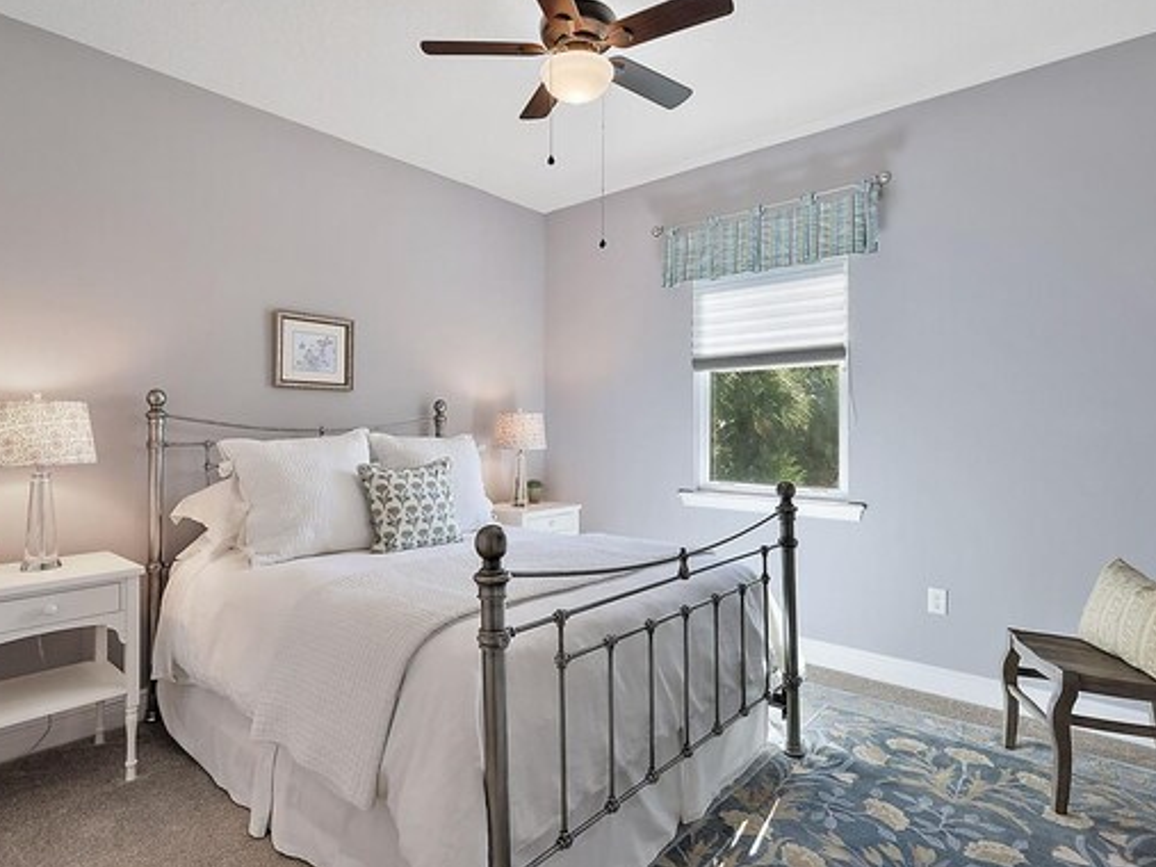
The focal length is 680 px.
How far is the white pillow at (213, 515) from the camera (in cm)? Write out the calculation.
Edges: (171, 520), (238, 488)
True span ≈ 29.1 cm
Span in pixels = √((238 − 171)² + (520 − 488)²) = 74 px
Distance = focal length × true span / span in pixels = 680 × 29.1 / 74 = 267.4 cm
